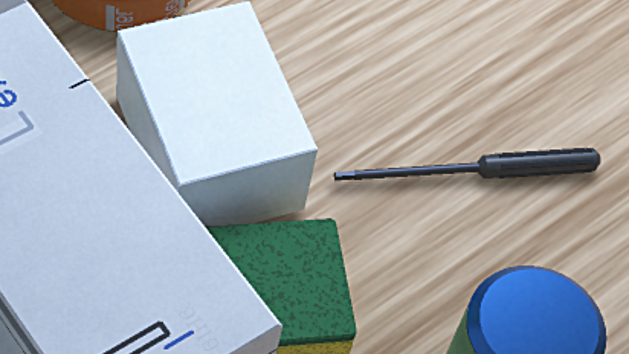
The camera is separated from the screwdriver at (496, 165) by 73 centimetres.
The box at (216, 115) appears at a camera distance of 68 centimetres.
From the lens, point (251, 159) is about 66 centimetres away.
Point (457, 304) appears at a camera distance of 70 centimetres.
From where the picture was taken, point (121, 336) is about 34 centimetres away.
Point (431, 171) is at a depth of 73 centimetres.
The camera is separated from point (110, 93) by 74 centimetres.
